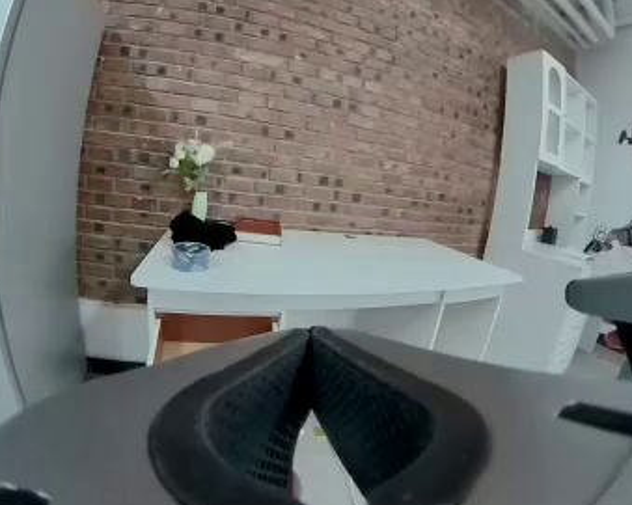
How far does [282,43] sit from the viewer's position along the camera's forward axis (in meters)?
0.932

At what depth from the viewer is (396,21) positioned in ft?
3.445

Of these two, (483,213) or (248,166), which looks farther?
(483,213)

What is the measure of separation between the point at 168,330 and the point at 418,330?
0.771m

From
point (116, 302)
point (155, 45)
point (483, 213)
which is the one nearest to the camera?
point (155, 45)

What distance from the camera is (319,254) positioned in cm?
90.9

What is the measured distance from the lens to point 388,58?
1.100 meters

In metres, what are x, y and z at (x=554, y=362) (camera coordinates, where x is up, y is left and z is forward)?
(-0.613, -1.207, 1.189)

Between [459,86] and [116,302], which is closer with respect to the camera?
[116,302]

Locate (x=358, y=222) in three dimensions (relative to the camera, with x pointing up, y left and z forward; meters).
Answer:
(0.138, -0.202, 1.309)

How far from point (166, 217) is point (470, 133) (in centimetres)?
162.4

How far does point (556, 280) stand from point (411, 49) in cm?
138.4

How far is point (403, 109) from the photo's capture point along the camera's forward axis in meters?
1.208

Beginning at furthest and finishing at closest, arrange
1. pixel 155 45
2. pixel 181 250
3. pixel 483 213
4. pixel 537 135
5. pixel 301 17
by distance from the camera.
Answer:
pixel 483 213 > pixel 537 135 > pixel 301 17 > pixel 155 45 > pixel 181 250

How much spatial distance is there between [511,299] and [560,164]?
876 mm

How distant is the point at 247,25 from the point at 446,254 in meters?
1.258

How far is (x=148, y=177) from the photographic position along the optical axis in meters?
0.938

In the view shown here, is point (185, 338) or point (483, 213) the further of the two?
point (483, 213)

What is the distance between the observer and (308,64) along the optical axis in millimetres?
996

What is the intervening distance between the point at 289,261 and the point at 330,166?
574mm

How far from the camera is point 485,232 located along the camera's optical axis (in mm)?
1672

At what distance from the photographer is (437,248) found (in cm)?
122.4

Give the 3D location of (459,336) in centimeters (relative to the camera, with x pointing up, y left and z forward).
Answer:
(-37.4, -60.8, 114.1)
